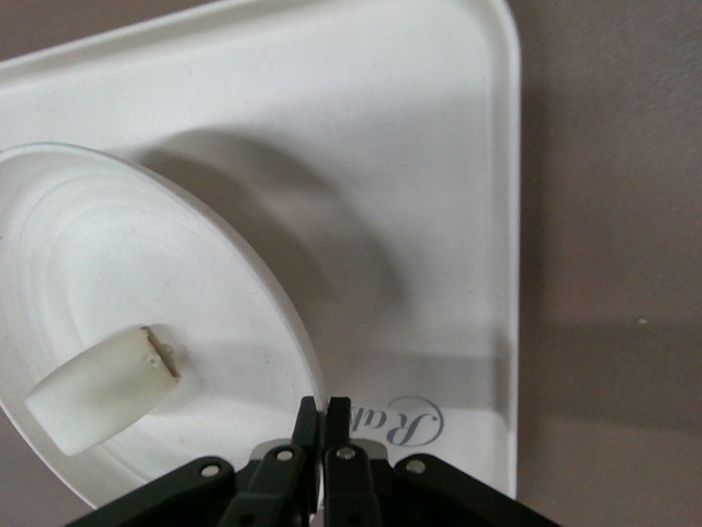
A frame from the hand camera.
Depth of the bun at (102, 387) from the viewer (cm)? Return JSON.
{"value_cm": 18.4}
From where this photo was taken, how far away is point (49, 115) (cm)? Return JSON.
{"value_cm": 20.9}
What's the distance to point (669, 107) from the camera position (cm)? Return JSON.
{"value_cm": 11.9}
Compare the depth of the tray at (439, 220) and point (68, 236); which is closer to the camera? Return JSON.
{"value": "tray at (439, 220)"}
